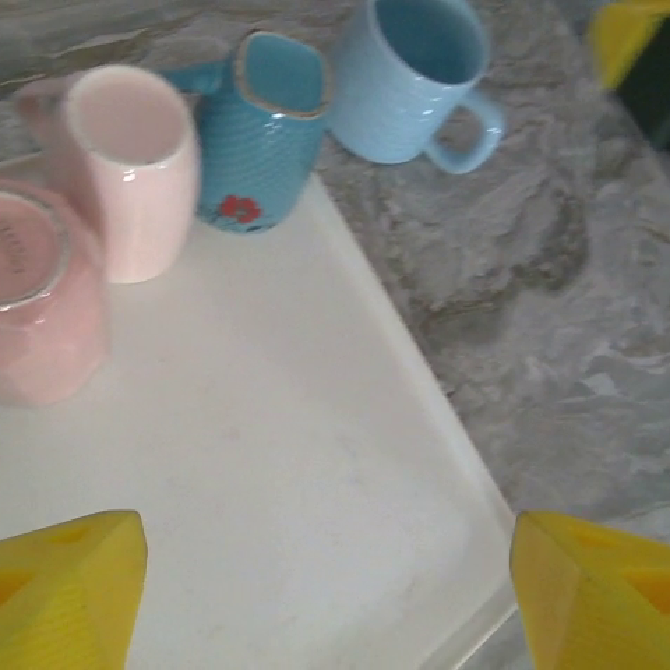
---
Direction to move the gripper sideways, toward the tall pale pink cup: left.
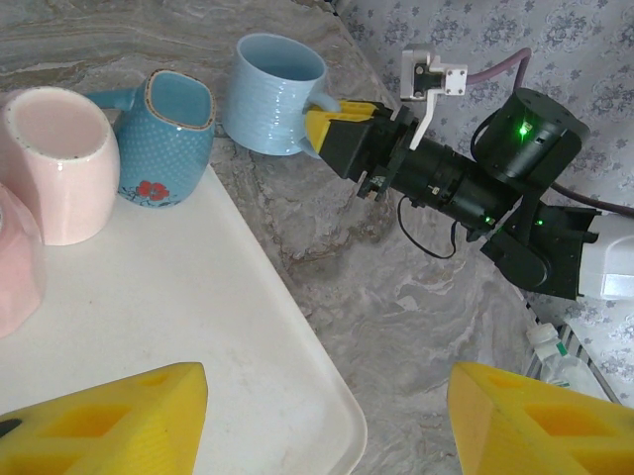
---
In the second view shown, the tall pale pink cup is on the left.
